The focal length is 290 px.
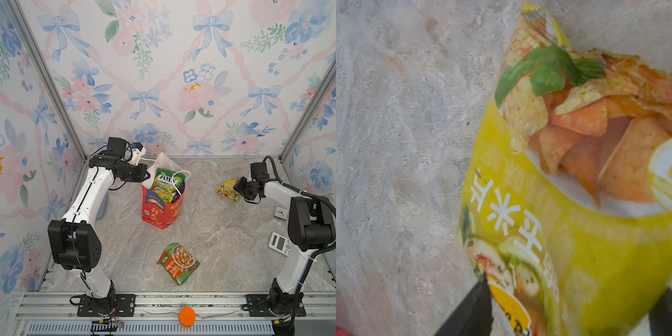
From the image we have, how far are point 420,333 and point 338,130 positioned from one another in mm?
175

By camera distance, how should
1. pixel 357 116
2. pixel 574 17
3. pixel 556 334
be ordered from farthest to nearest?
pixel 357 116 > pixel 574 17 > pixel 556 334

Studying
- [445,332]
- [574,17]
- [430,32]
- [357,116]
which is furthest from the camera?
[357,116]

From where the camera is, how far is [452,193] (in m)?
0.207

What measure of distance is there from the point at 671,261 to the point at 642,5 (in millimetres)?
102

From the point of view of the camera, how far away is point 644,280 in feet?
0.242

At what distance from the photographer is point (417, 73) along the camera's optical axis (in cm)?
21.5

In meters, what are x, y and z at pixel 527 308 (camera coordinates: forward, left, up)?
(0.125, -0.011, -0.054)

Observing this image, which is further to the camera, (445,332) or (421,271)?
(421,271)

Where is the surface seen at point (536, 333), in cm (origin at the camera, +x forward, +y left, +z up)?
(12.0, -1.4, -6.0)

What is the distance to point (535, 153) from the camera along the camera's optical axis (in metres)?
0.106

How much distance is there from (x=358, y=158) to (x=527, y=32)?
20.3cm

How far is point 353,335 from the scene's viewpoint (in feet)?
1.023

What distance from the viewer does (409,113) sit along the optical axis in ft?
0.743

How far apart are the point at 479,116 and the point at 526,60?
0.232ft

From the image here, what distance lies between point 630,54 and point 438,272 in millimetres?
186

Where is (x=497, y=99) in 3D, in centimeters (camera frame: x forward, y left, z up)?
(12.8, 0.2, 2.9)

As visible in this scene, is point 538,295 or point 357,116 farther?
point 357,116

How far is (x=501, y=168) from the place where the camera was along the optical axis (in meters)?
0.132

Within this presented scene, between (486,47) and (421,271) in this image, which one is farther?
(421,271)

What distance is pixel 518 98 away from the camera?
0.116 metres

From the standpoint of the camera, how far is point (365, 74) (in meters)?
0.257

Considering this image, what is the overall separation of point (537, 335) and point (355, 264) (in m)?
0.225
